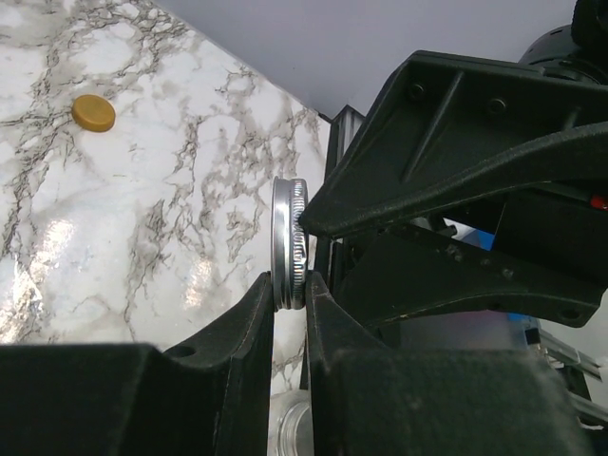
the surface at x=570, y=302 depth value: 162 millimeters.
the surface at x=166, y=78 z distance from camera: 478 millimeters.
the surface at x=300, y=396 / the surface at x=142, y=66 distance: 427 millimeters.
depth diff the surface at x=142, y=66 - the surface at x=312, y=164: -122 millimeters.
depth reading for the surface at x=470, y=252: 180 millimeters.
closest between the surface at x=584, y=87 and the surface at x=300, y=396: The surface at x=584, y=87.
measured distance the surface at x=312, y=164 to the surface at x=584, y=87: 479 millimeters.
